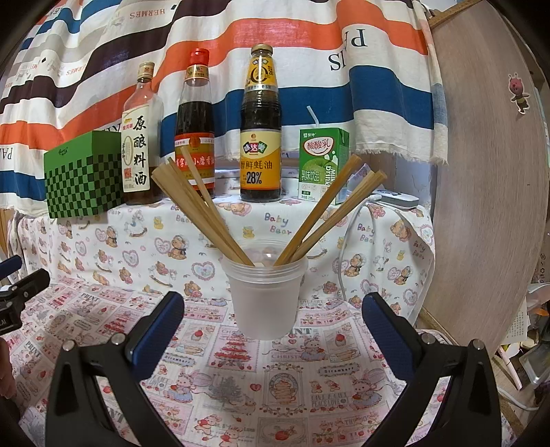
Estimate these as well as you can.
<question>The spot at [391, 184] closer than the spot at [259, 63]? (yes/no)</question>
<answer>No.</answer>
<question>Report the depth value at the spot at [202, 58]. (Unit: cm) A rough figure will do. Don't use digits.</question>
<answer>Twenty-three centimetres.</answer>
<question>For the spot at [227, 251] and the spot at [278, 149], which is farther from the camera?</question>
<answer>The spot at [278, 149].</answer>
<question>the spot at [295, 349] further from lens than the spot at [185, 297]
(yes/no)</question>
<answer>No.</answer>
